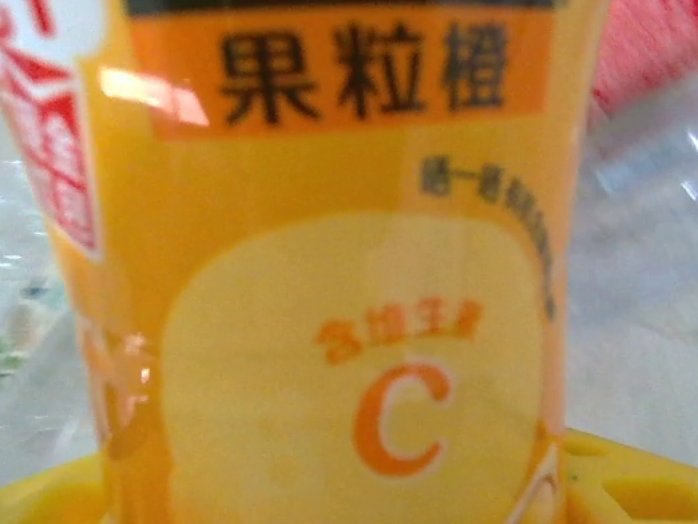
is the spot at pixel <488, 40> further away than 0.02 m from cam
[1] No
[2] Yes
[2] Yes
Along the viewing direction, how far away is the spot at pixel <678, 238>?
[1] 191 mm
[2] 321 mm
[1] 191 mm
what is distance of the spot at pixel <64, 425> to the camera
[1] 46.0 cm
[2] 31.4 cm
[2] 31.4 cm
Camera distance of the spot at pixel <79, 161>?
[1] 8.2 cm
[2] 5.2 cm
[2] 5.2 cm
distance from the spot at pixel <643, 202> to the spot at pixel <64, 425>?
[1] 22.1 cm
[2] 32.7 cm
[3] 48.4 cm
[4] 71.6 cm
[2] 32.7 cm
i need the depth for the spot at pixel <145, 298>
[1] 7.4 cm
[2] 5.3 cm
[2] 5.3 cm
